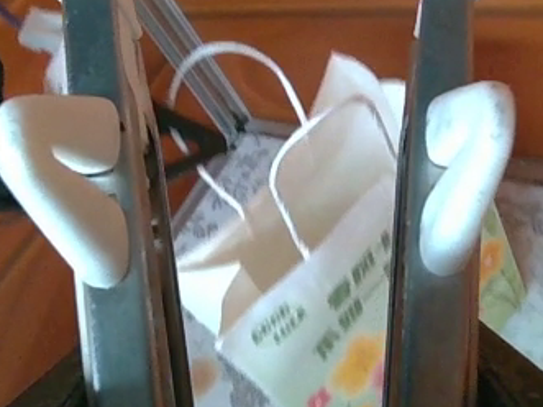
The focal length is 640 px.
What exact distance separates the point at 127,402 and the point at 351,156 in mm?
445

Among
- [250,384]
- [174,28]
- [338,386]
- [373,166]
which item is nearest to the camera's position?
[338,386]

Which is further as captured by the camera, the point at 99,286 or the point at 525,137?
the point at 525,137

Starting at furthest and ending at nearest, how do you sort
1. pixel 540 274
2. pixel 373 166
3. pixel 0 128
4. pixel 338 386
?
pixel 540 274, pixel 373 166, pixel 338 386, pixel 0 128

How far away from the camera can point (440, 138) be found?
7.9cm

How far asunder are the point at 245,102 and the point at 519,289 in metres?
0.481

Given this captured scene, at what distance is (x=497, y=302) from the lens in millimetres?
535

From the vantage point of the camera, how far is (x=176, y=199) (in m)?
0.886

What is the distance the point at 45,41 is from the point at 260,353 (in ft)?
0.765

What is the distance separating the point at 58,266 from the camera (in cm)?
77.4

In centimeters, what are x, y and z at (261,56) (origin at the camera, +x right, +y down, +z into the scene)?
(-1.2, -17.3, 74.1)

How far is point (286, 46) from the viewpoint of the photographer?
0.745m

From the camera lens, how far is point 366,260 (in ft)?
1.289

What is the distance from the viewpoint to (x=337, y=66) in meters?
0.454

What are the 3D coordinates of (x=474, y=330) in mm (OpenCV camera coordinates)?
(25, 15, 79)

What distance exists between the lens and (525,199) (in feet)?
2.057

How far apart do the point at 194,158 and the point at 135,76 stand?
317mm

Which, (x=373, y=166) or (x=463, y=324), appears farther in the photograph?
(x=373, y=166)

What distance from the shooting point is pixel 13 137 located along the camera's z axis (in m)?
0.067

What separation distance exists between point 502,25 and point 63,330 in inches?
24.01

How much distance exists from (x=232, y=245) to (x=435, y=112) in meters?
0.363

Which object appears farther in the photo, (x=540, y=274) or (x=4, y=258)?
(x=4, y=258)

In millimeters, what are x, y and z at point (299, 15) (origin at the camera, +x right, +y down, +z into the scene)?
(30, -206, 684)
